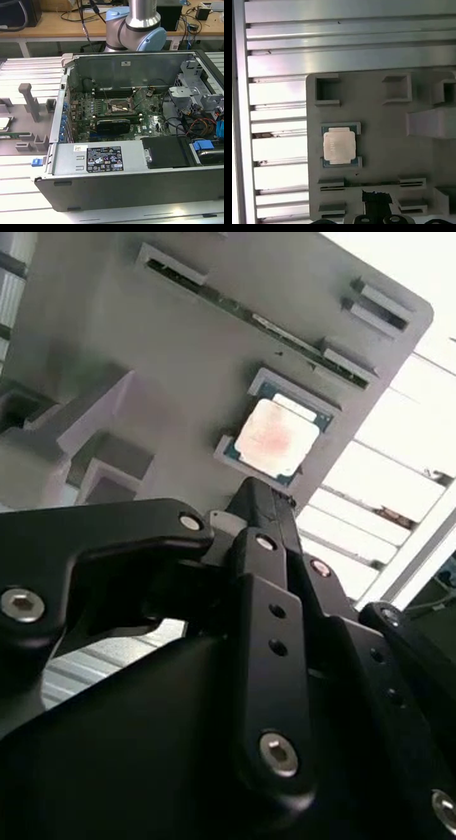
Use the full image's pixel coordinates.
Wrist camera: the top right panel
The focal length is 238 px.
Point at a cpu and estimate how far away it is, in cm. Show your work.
Location: (339, 146)
Edge pixels: (339, 127), (339, 164)
Apparent size = 164 - 127 = 37 px
Physical size ~ 5.1 cm
Distance from the camera = focal length * physical size / apparent size = 238 * 5.1 / 37 = 32.8 cm
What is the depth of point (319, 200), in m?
0.327
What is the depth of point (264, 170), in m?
0.332
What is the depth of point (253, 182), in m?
0.332
